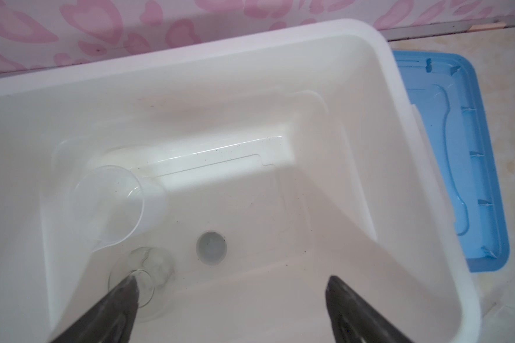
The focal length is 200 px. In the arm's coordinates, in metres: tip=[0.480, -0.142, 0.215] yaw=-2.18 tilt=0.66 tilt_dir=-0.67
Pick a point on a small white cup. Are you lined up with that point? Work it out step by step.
Small white cup: pixel (211, 247)
Spot straight below the gripper: (221, 239)
Offset right in the image ≈ -0.015 m
Offset up in the image ≈ -0.010 m
Image right, in the arm's axes = (cos(yaw), sin(yaw)) = (cos(-2.18), sin(-2.18)) = (-0.572, -0.820)
Image up, in the arm's axes = (-sin(yaw), cos(yaw)) = (0.820, -0.572)
Move = offset right × image right + offset up × image up = -0.015 × (-0.572, -0.820) + (-0.010) × (0.820, -0.572) = (0.000, 0.018) m
Target = tip + move = (0.480, -0.142) + (0.000, 0.018) = (0.480, -0.124) m
Length of the move = √(0.000² + 0.018²) = 0.018 m
Lined up (within 0.02 m)? 0.018 < 0.02, so yes
